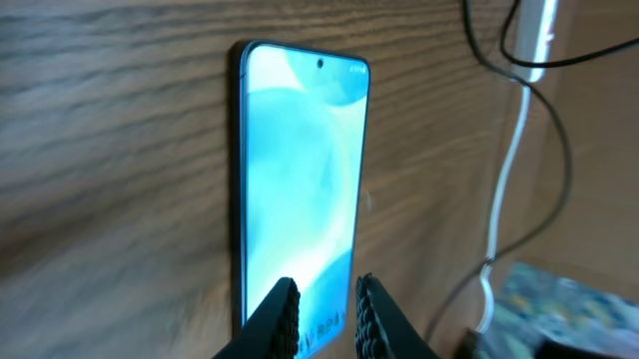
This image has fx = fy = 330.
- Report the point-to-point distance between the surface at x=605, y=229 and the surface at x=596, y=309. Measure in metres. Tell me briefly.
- Best guess: 0.206 m.
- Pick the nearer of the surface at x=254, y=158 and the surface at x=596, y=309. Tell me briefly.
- The surface at x=254, y=158, by the look of it.
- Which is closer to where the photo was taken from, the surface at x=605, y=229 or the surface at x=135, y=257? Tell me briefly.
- Closer: the surface at x=135, y=257
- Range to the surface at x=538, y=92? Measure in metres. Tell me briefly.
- Depth: 0.561 m.
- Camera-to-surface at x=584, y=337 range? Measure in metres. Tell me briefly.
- It's roughly 0.805 m from the lens.
